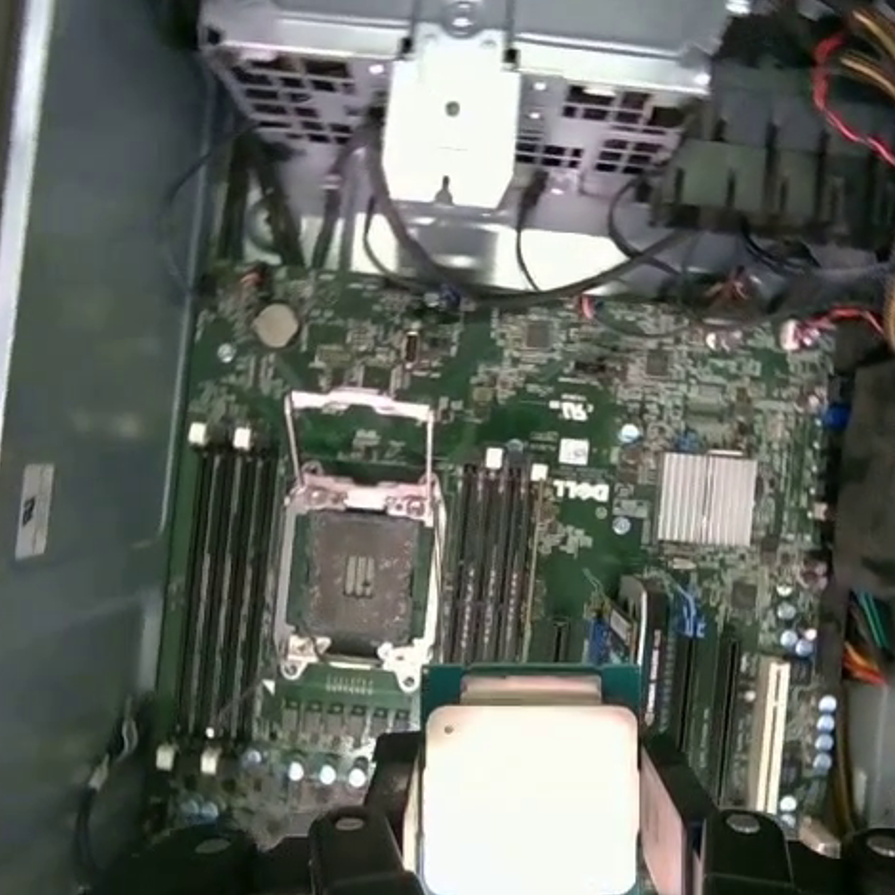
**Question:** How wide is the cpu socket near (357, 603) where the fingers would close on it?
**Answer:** 7.4 cm

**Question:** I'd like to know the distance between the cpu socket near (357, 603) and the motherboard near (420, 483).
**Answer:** 6.4 cm

